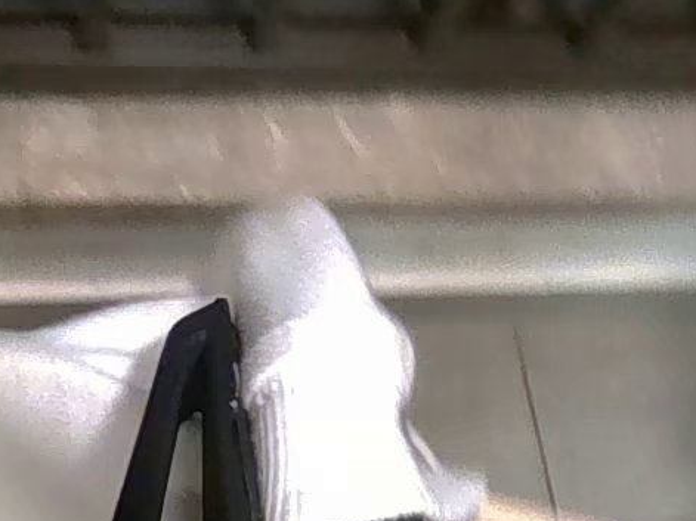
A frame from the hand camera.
- Estimate depth: the surface at [489, 152]. [millimeters] Leave out the unit.
= 826
- Guess how far the surface at [509, 74] is from the lens. [millimeters] Leave out the unit.
= 811
- Out of the surface at [76, 70] and the surface at [562, 383], which one is the farther away?
= surface at [562, 383]
